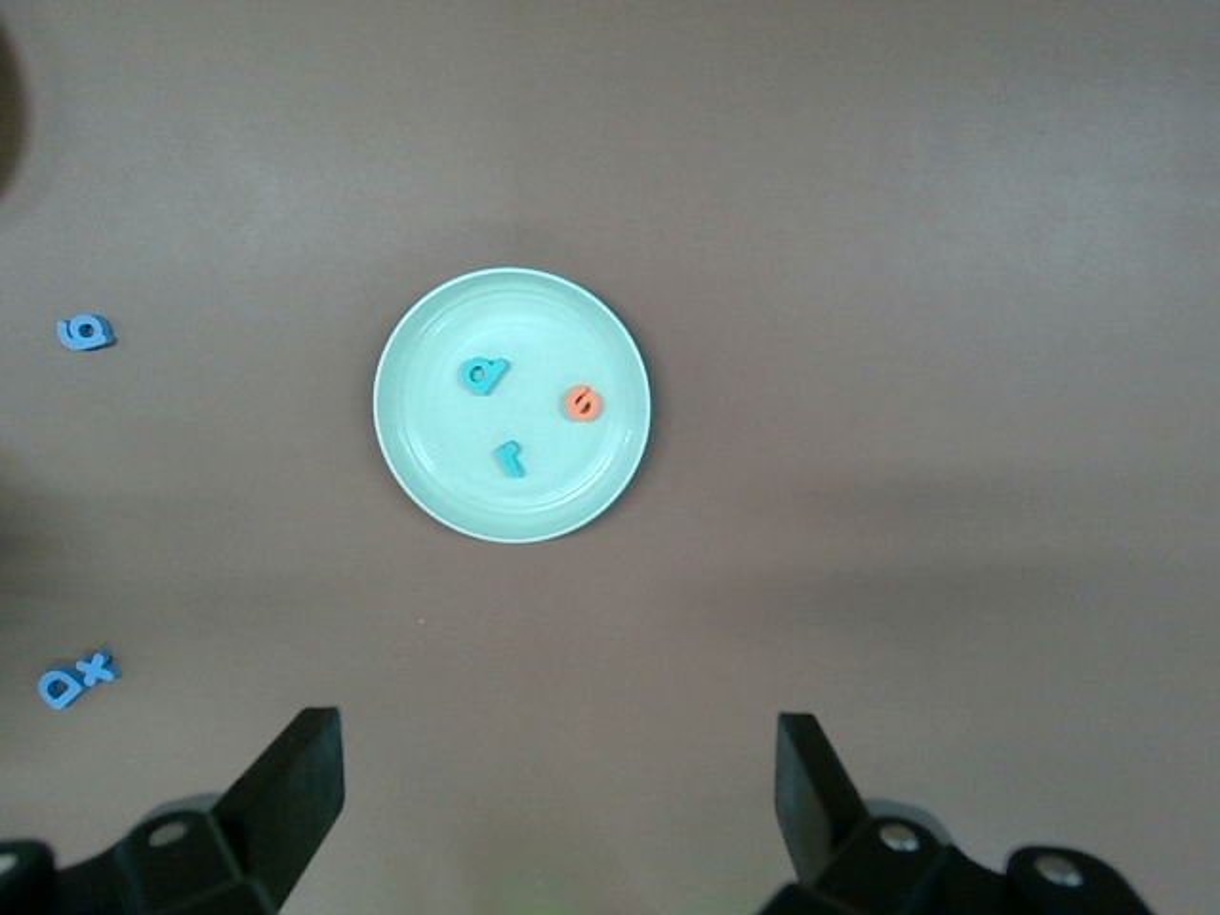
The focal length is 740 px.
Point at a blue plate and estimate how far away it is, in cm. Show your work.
Location: (498, 462)
Endpoints: (374, 406), (649, 406)
Size in the image = 649 − 374 = 275 px
Physical size ≈ 19.7 cm
Depth = focal length × physical size / size in the image = 740 × 19.7 / 275 = 53.0 cm
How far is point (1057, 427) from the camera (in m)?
0.56
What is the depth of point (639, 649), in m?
0.59
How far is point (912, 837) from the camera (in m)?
0.10
